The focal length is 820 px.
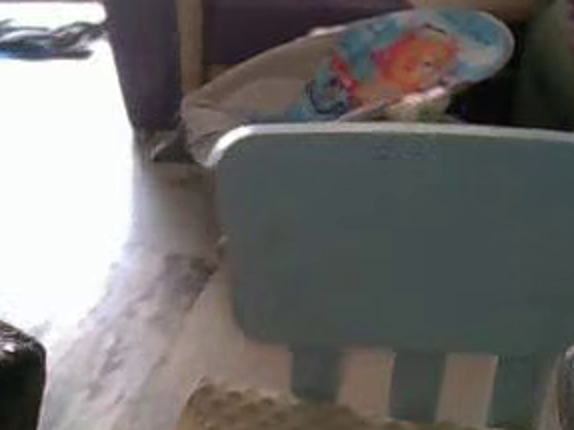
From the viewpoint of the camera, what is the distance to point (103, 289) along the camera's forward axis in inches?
59.02

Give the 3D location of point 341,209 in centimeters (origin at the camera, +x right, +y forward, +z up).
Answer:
(4.2, 64.9, 0.3)

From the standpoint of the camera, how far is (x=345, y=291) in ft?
2.210

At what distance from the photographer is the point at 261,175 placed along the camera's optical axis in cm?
63.9

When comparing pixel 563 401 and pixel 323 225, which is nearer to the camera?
pixel 563 401

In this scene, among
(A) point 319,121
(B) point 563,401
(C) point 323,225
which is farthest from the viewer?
(A) point 319,121

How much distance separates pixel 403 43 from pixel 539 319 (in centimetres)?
120.0

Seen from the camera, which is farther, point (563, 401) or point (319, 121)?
point (319, 121)

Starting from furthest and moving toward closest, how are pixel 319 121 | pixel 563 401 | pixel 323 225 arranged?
pixel 319 121 > pixel 323 225 > pixel 563 401

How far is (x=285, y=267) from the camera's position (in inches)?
26.14

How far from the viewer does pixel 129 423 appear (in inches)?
48.00

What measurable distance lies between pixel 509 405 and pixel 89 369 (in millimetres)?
796

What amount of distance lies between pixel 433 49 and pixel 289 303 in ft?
3.900

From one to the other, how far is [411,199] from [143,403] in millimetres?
752

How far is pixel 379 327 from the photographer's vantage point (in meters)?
0.689

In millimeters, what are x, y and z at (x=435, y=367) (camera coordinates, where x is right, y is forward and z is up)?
(130, 709, -134)

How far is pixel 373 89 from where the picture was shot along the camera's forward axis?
175.4cm

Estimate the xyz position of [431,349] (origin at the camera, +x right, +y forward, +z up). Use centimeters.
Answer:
(12.4, 69.8, -11.6)

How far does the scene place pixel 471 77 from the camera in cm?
161.4

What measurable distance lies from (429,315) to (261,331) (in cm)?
14.2

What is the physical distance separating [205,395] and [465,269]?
0.243 meters

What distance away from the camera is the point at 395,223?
65.4cm
